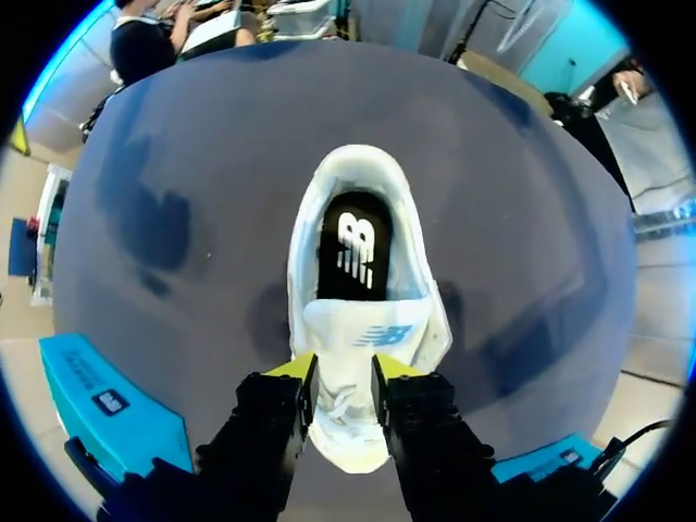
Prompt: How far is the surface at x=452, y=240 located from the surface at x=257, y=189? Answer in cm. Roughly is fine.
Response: 22 cm

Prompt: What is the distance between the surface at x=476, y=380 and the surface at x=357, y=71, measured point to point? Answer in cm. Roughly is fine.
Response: 44 cm

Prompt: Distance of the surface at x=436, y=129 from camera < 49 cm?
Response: yes

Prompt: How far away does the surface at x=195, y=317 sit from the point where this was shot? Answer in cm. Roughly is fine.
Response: 22 cm

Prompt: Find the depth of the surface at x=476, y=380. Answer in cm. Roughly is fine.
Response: 22 cm

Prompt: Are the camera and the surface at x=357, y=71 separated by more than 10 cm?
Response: yes

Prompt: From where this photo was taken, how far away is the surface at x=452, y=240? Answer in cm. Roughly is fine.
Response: 23 cm

